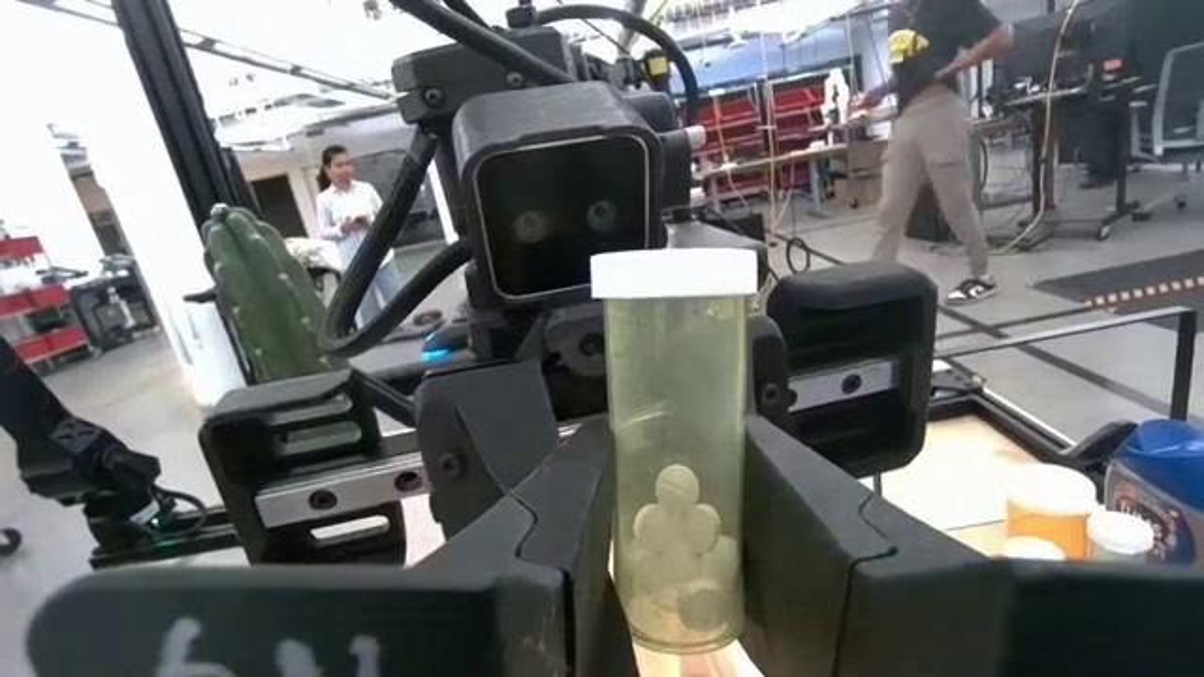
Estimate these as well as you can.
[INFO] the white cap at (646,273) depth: 0.09 meters
